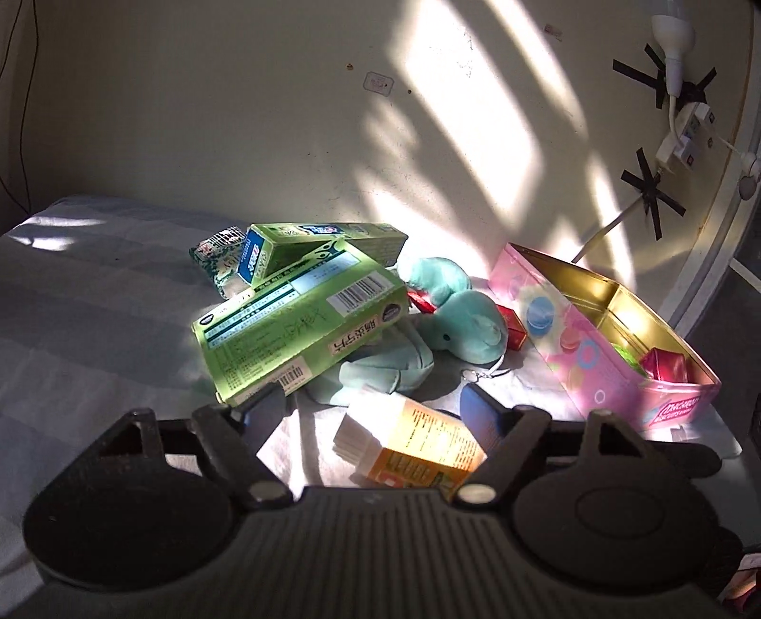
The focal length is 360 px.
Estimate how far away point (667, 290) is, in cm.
61.9
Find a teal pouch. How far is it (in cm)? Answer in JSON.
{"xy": [385, 367], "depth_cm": 22.9}
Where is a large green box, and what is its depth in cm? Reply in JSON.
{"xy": [300, 329], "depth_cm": 20.1}
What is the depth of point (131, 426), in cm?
7.8
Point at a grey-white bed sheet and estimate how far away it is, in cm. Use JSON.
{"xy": [95, 310], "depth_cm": 22.4}
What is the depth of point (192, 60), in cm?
32.1
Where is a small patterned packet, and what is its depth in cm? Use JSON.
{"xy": [219, 257], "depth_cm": 29.8}
